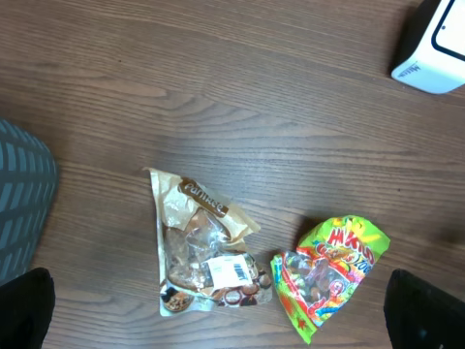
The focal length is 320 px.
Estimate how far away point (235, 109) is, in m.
0.435
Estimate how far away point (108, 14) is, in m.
0.420
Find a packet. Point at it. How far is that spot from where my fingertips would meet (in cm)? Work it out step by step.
Where the fingertips would meet: pixel (212, 286), depth ≈ 9.5 cm
Packet: pixel (321, 271), depth ≈ 40.0 cm
Forward = object depth - fingertip depth = 40.0 - 9.5 = 30.5 cm
Right of the fingertips ≈ 13.5 cm
Down from the fingertips ≈ 8.9 cm
Straight-line distance = √(forward² + right² + down²) = √(30.5² + 13.5² + 8.9²) = 34.5 cm
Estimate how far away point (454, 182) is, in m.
0.465
